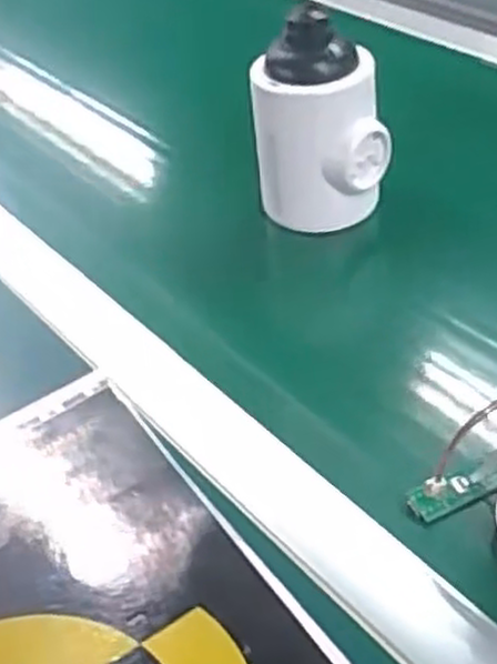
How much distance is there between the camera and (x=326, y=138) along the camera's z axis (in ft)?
1.744

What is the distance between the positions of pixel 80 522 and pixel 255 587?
96 mm

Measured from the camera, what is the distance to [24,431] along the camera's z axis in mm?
450

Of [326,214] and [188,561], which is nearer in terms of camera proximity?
[188,561]

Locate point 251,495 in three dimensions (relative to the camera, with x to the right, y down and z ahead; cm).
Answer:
(0.1, 7.7, 39.6)

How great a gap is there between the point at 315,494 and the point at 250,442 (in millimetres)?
48

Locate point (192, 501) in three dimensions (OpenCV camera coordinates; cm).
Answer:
(-2.6, 7.8, 39.0)

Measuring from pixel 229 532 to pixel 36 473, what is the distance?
0.111m

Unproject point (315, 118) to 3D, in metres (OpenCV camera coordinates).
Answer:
(0.040, -0.124, 0.524)

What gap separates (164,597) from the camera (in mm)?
355

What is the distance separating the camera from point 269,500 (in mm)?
392

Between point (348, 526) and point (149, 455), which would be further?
point (149, 455)

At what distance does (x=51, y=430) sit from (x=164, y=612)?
13.4 cm

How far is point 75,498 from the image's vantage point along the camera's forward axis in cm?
40.5

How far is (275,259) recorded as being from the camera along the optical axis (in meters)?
0.612

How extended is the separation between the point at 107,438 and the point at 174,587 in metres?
0.101

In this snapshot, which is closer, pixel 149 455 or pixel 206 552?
pixel 206 552

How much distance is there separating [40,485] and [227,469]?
0.093 meters

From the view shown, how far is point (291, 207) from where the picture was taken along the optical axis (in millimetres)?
572

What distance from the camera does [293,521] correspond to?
15.04 inches

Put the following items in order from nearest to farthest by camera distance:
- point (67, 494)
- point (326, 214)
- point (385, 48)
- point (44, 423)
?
point (67, 494)
point (44, 423)
point (326, 214)
point (385, 48)

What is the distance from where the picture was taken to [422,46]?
0.779 meters

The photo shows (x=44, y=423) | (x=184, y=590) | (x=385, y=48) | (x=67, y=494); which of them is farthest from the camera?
(x=385, y=48)
